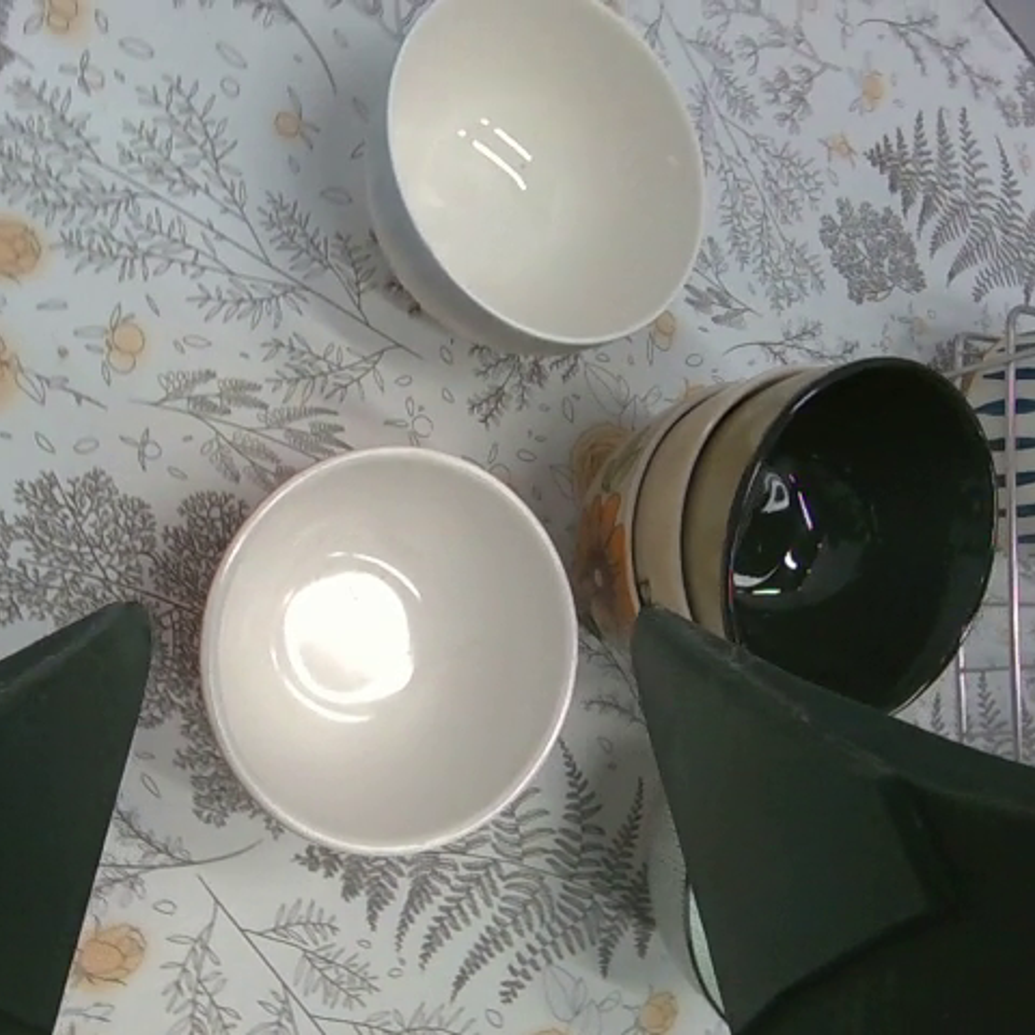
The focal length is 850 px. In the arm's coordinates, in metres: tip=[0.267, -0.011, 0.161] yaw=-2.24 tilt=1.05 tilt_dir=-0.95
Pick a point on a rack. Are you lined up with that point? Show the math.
Rack: at (1014, 354)
Going straight down, the gripper lands at: (239, 623)
Gap right in the picture ≈ 0.331 m
Gap up in the picture ≈ 0.115 m
Picture right, in the arm's axes = (cos(yaw), sin(yaw)) = (cos(-2.24), sin(-2.24)) = (-0.620, -0.784)
Picture up, in the arm's axes = (-sin(yaw), cos(yaw)) = (0.784, -0.620)
Move = gap right · picture right + gap up · picture up = 0.331 · (-0.620, -0.784) + 0.115 · (0.784, -0.620) = (-0.115, -0.331) m
New position = tip + move = (0.267, -0.011) + (-0.115, -0.331) = (0.152, -0.342) m
Length of the move = √((-0.115)² + (-0.331)²) = 0.350 m
Lined up (within 0.02 m)? 0.350 ≥ 0.02, so no
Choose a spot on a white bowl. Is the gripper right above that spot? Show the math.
White bowl: at (393, 626)
Going straight down, the gripper lands at: (239, 623)
Gap right in the picture ≈ 0.060 m
Gap up in the picture ≈ -0.001 m
Picture right, in the arm's axes = (cos(yaw), sin(yaw)) = (cos(-2.24), sin(-2.24)) = (-0.620, -0.784)
Picture up, in the arm's axes = (-sin(yaw), cos(yaw)) = (0.784, -0.620)
Move = gap right · picture right + gap up · picture up = 0.060 · (-0.620, -0.784) + (-0.001) · (0.784, -0.620) = (-0.038, -0.046) m
New position = tip + move = (0.267, -0.011) + (-0.038, -0.046) = (0.229, -0.057) m
Length of the move = √((-0.038)² + (-0.046)²) = 0.060 m
Lined up (within 0.02 m)? 0.060 ≥ 0.02, so no
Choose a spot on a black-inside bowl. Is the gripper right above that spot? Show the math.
Black-inside bowl: at (861, 516)
Going straight down, the gripper lands at: (239, 623)
Gap right in the picture ≈ 0.201 m
Gap up in the picture ≈ 0.036 m
Picture right, in the arm's axes = (cos(yaw), sin(yaw)) = (cos(-2.24), sin(-2.24)) = (-0.620, -0.784)
Picture up, in the arm's axes = (-sin(yaw), cos(yaw)) = (0.784, -0.620)
Move = gap right · picture right + gap up · picture up = 0.201 · (-0.620, -0.784) + 0.036 · (0.784, -0.620) = (-0.096, -0.180) m
New position = tip + move = (0.267, -0.011) + (-0.096, -0.180) = (0.171, -0.191) m
Length of the move = √((-0.096)² + (-0.180)²) = 0.204 m
Lined up (within 0.02 m)? 0.204 ≥ 0.02, so no
